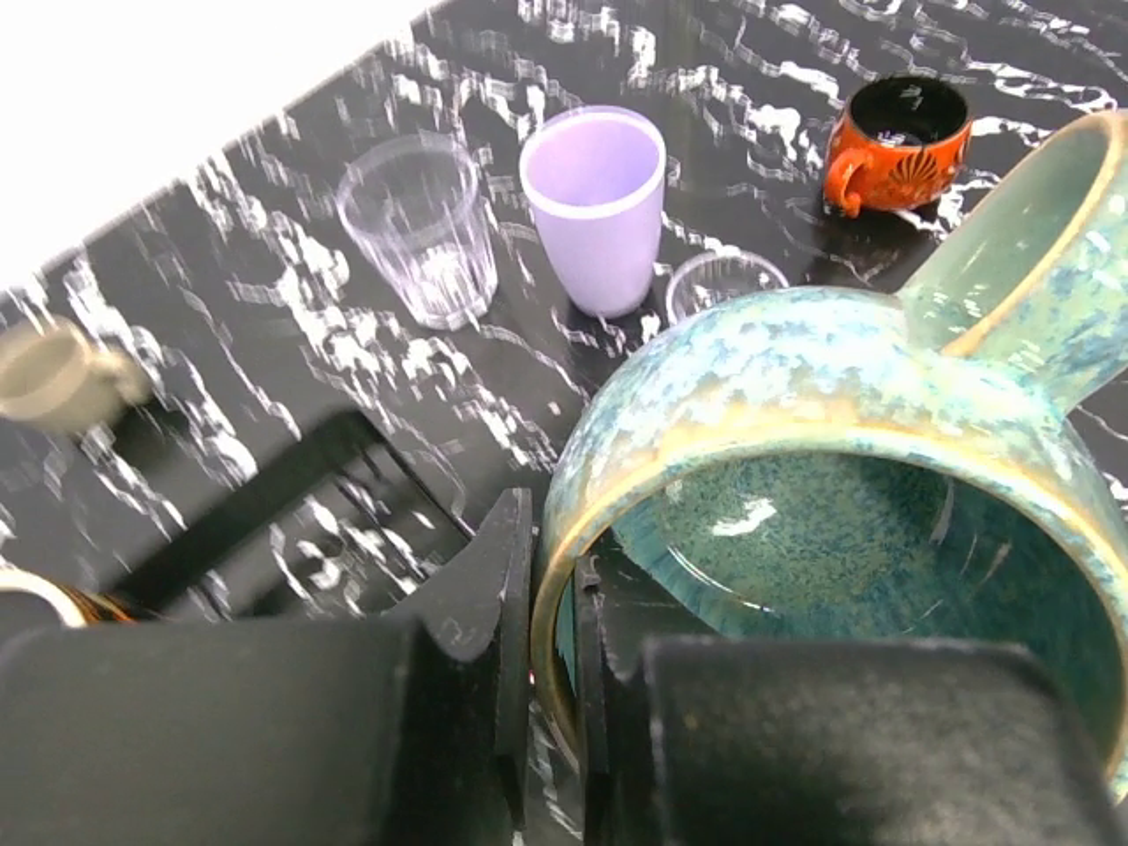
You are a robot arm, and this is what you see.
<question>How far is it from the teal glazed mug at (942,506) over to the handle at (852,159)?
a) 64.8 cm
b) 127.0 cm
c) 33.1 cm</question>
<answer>c</answer>
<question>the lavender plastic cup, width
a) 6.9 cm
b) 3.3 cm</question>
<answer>a</answer>
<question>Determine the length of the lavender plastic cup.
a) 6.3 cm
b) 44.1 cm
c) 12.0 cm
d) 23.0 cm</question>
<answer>c</answer>
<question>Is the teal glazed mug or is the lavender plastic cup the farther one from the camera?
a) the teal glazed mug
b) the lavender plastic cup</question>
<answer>b</answer>
